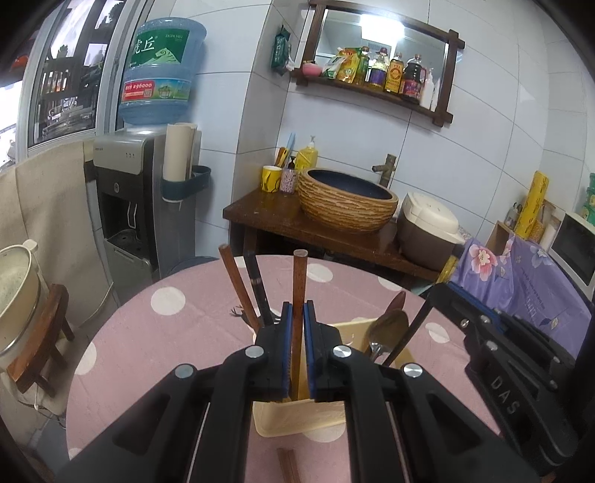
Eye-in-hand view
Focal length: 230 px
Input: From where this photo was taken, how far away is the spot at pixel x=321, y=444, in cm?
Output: 21.0 cm
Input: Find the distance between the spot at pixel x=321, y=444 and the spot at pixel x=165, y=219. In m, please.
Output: 0.755 m
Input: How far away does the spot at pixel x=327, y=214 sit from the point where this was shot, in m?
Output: 0.721 m
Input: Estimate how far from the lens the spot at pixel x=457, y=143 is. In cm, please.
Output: 81.4 cm
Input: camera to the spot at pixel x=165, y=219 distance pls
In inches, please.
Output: 26.6 in
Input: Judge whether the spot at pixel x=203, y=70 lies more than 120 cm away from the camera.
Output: No
